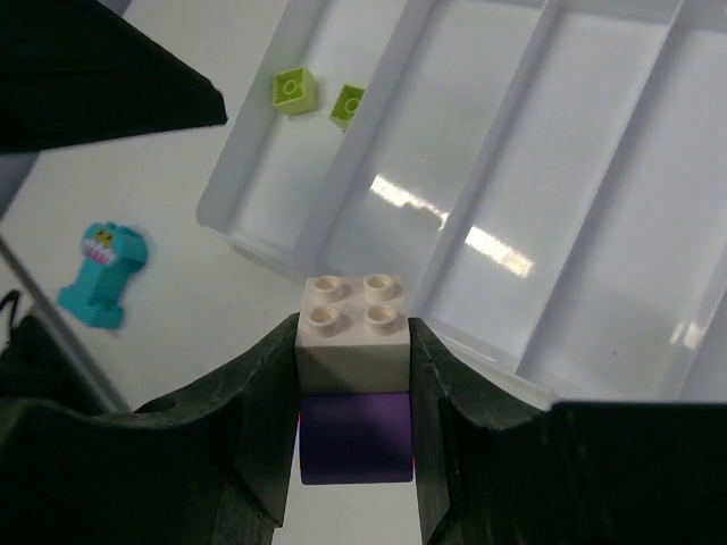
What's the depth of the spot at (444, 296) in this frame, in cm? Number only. 33
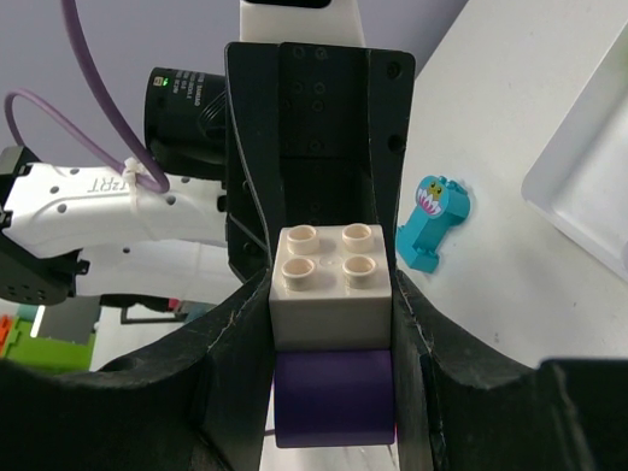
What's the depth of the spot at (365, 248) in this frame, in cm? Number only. 14
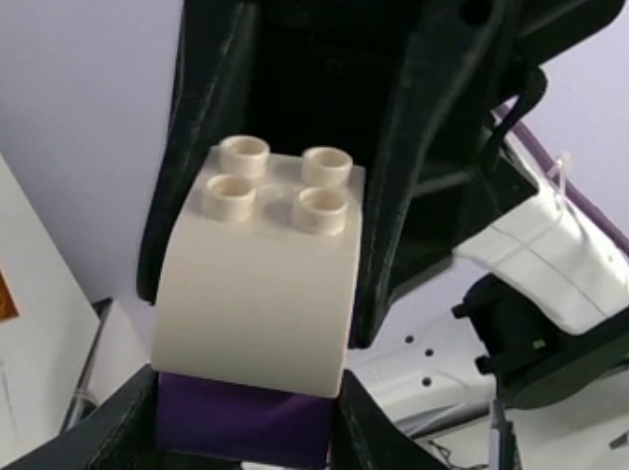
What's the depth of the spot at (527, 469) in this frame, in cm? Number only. 108
